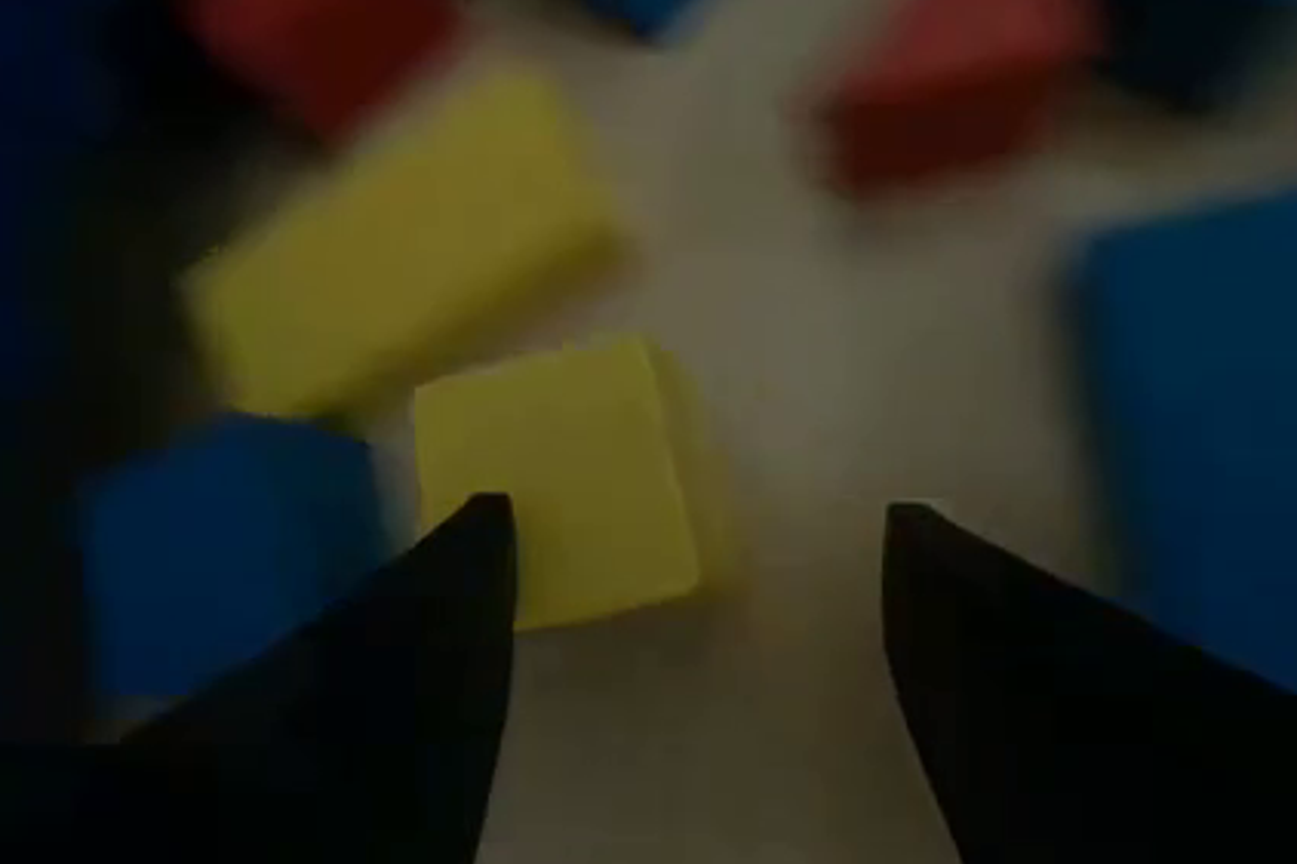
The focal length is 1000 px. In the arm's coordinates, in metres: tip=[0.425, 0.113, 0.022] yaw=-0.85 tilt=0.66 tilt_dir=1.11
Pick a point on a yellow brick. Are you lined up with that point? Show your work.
Yellow brick: pixel (407, 272)
Going straight down, the gripper lands at: (710, 545)
Error right in the image ≈ -0.038 m
Error up in the image ≈ 0.036 m
Image right, in the arm's axes = (cos(yaw), sin(yaw)) = (cos(-0.85), sin(-0.85)) = (0.660, -0.751)
Image up, in the arm's axes = (-sin(yaw), cos(yaw)) = (0.751, 0.660)
Move = error right · image right + error up · image up = -0.038 · (0.660, -0.751) + 0.036 · (0.751, 0.660) = (0.002, 0.052) m
Goal = tip + move = (0.425, 0.113) + (0.002, 0.052) = (0.427, 0.165) m
Distance to move = √(0.002² + 0.052²) = 0.052 m
Lined up (within 0.02 m)? 0.052 ≥ 0.02, so no
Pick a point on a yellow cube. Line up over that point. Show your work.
Yellow cube: pixel (548, 475)
Going straight down, the gripper lands at: (710, 545)
Error right in the image ≈ -0.015 m
Error up in the image ≈ 0.007 m
Image right, in the arm's axes = (cos(yaw), sin(yaw)) = (cos(-0.85), sin(-0.85)) = (0.660, -0.751)
Image up, in the arm's axes = (-sin(yaw), cos(yaw)) = (0.751, 0.660)
Move = error right · image right + error up · image up = -0.015 · (0.660, -0.751) + 0.007 · (0.751, 0.660) = (-0.005, 0.016) m
Goal = tip + move = (0.425, 0.113) + (-0.005, 0.016) = (0.420, 0.129) m
Distance to move = √((-0.005)² + 0.016²) = 0.017 m
Lined up before the move (within 0.02 m)? 0.017 < 0.02, so yes
